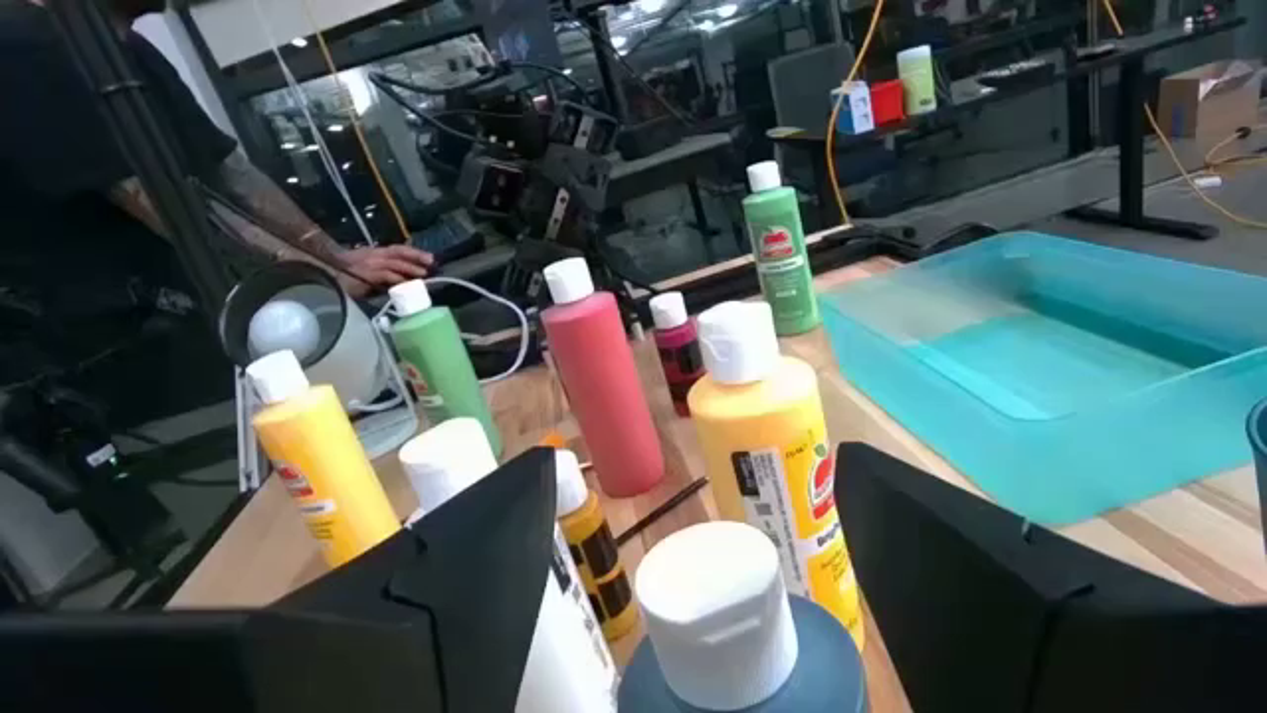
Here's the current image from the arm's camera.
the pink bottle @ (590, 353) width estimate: 0.048 m
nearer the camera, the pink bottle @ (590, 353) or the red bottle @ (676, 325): The pink bottle
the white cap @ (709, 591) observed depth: 0.125 m
